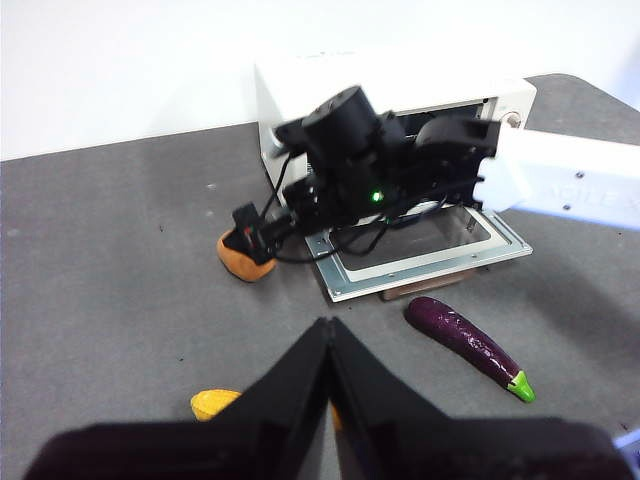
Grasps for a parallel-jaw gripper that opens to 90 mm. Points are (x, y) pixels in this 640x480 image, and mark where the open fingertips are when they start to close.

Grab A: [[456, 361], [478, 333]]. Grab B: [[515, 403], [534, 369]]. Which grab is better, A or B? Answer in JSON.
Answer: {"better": "A", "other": "off_balance"}

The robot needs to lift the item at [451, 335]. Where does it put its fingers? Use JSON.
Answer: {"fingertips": [[450, 366], [484, 329]]}

